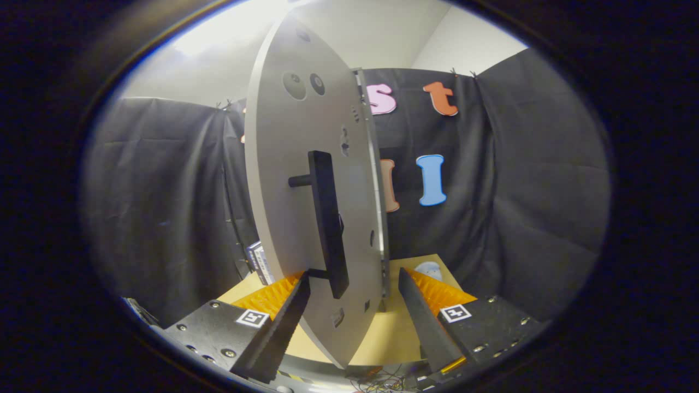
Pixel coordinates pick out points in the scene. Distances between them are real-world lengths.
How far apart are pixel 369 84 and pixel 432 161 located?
576 mm

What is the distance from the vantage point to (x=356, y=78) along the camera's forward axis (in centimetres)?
35.7

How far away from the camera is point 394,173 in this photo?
830mm

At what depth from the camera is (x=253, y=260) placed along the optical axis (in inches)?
28.27

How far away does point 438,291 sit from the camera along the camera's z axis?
3.72 inches

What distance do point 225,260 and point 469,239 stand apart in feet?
4.944

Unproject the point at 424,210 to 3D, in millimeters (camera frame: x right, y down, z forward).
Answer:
(351, 42, 851)

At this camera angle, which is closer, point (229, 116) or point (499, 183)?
point (499, 183)

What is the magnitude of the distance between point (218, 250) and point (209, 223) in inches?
8.05

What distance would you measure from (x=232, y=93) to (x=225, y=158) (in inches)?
23.07

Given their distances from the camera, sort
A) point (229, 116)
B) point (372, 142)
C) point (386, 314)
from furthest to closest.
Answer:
point (229, 116) > point (386, 314) > point (372, 142)

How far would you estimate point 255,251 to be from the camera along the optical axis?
2.315 feet

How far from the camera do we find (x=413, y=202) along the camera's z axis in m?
0.848

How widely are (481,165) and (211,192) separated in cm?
158.5

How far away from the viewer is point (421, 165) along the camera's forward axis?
808 millimetres

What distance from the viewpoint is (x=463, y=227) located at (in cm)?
84.8

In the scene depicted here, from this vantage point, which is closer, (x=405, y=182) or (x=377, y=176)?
(x=377, y=176)

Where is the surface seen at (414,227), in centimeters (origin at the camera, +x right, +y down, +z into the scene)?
(30.7, 13.9, 87.3)

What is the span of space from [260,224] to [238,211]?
108.1 centimetres

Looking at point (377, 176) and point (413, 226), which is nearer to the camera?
point (377, 176)

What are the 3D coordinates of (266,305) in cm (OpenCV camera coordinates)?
(-5.3, 7.0, 8.1)

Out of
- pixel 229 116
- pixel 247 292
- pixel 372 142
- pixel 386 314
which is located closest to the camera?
pixel 372 142

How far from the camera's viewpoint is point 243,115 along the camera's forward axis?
0.847 meters
